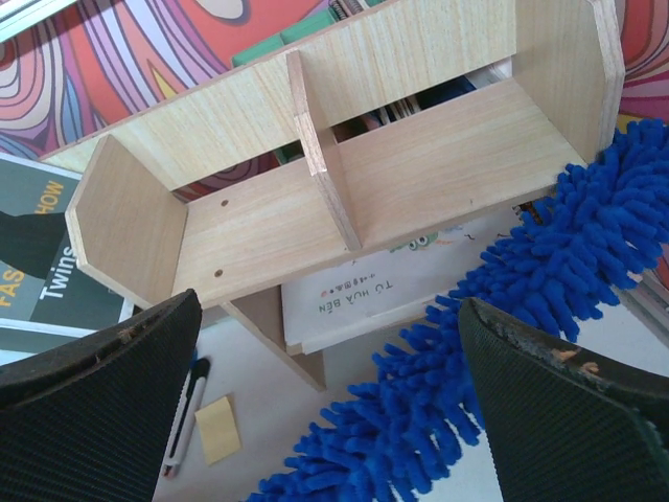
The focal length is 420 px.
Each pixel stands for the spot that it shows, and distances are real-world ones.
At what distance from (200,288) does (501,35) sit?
345 mm

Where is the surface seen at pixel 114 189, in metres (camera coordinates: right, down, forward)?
(-0.192, -0.058, 0.361)

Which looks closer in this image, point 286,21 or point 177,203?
point 177,203

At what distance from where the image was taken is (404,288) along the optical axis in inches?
17.02

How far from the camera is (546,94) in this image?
336 mm

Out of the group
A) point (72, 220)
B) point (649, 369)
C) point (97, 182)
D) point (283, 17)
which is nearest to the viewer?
point (72, 220)

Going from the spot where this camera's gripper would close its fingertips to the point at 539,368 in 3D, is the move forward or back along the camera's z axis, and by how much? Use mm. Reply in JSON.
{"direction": "back", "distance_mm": 57}

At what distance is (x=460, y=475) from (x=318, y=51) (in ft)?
1.438

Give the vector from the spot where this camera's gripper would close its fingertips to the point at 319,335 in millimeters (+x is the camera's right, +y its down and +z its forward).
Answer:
(-13, 67, 290)

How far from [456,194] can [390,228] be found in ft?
0.197

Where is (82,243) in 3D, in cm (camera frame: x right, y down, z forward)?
(-19.0, -0.9, 31.1)

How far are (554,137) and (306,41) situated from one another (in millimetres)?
217

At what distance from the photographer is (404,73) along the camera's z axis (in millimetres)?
369

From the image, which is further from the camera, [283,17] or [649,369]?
[283,17]

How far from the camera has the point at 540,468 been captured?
9.2 centimetres

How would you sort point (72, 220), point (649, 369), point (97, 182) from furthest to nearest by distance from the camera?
point (649, 369) → point (97, 182) → point (72, 220)

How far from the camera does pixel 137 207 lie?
0.381m

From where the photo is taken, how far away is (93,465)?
0.085 meters

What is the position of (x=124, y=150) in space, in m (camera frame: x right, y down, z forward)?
(-0.198, -0.100, 0.390)

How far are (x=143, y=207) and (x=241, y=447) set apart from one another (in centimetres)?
33.7

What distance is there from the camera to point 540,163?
1.059 feet

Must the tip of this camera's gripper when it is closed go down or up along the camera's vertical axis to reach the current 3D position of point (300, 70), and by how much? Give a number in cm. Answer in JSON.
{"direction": "up", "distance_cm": 15.9}

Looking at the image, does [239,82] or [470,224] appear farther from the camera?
[470,224]

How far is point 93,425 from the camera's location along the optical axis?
0.276ft

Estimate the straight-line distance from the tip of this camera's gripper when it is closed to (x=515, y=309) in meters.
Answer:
0.147

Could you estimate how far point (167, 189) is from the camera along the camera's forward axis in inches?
17.16

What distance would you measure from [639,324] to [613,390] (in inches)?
19.38
